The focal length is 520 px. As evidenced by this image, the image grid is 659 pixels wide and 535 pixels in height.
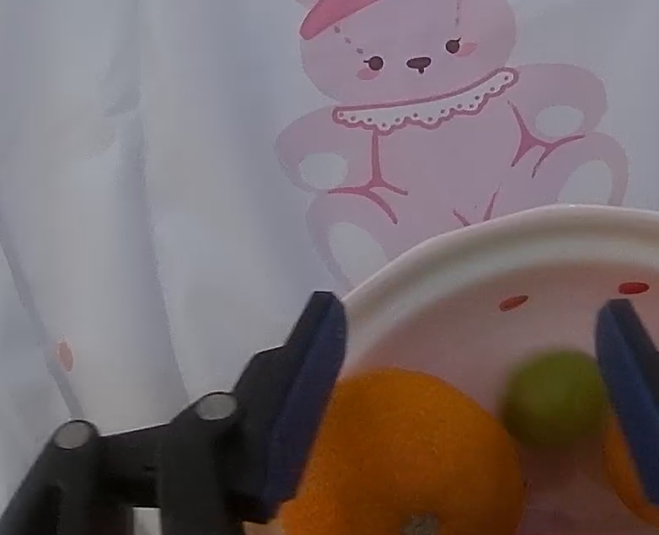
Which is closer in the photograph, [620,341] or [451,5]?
[620,341]

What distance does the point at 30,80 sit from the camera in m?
0.194

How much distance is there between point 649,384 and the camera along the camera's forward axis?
7.7 centimetres

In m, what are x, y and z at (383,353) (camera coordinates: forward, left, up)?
(0.145, -0.015, -0.024)

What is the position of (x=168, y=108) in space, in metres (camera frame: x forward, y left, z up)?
(0.177, 0.061, 0.054)

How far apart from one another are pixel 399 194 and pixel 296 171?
1.38 inches

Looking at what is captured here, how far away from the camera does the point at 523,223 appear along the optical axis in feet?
0.445

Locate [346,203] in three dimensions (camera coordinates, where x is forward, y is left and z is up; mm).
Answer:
(166, -5, 20)

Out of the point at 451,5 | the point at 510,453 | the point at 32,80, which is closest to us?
the point at 510,453

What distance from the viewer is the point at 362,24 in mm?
172

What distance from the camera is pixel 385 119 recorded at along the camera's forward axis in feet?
0.546

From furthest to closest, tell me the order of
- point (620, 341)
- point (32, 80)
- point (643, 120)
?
point (32, 80)
point (643, 120)
point (620, 341)

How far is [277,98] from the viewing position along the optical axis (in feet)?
0.570

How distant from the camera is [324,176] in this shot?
16.8 centimetres

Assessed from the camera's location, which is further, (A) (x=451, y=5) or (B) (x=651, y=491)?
(A) (x=451, y=5)

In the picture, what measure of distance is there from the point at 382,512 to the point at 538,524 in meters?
0.069

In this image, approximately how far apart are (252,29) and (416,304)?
0.117 meters

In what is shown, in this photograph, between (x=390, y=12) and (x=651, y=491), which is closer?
(x=651, y=491)

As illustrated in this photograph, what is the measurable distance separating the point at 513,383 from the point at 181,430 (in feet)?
0.323

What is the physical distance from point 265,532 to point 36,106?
0.182 meters

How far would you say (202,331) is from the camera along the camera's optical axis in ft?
0.538

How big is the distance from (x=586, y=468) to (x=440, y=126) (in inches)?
4.71

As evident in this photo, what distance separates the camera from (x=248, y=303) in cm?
16.2
